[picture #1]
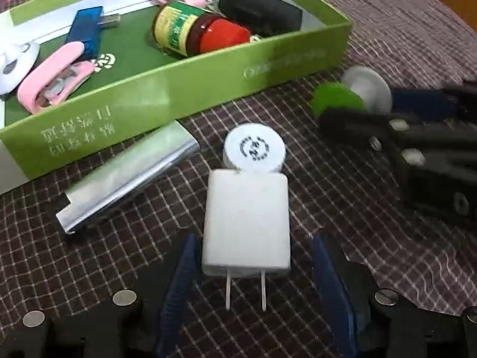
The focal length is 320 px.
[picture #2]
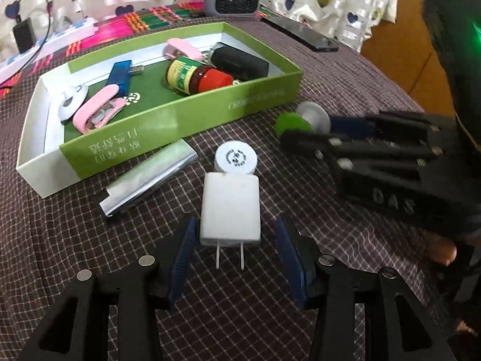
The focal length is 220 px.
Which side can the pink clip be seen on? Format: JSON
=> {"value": "left"}
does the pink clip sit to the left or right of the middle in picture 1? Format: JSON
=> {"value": "left"}
